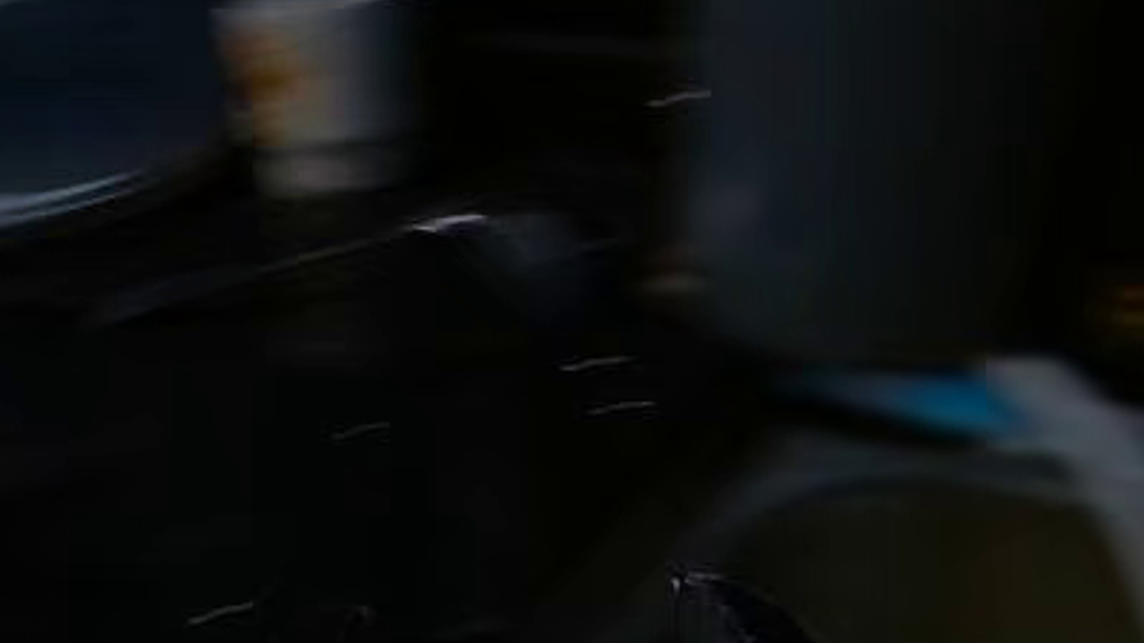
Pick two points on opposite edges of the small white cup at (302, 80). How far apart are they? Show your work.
True size ~ 8.3 cm
Edge pixels: (233, 80), (417, 80)
Size in pixels = 417 - 233 = 184 px
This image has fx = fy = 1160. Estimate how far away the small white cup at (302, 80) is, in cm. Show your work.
Depth = focal length * true size / size in pixels = 1160 * 8.3 / 184 = 52.3 cm
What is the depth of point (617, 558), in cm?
30.7
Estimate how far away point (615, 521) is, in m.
0.32
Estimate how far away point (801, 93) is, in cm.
31.9
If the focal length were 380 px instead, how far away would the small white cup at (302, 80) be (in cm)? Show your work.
Depth = focal length * true size / size in pixels = 380 * 8.3 / 184 = 17.1 cm
